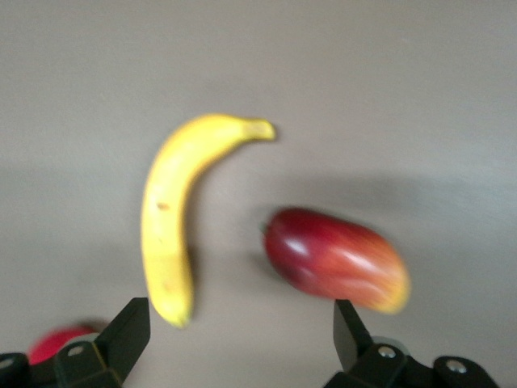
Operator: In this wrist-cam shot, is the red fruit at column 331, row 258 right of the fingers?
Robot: yes
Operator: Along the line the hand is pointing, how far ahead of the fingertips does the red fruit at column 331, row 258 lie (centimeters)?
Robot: approx. 6.2 cm
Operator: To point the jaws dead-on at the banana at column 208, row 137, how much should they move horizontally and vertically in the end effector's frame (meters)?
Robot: left 0.032 m, up 0.103 m
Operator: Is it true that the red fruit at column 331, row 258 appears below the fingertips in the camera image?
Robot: no
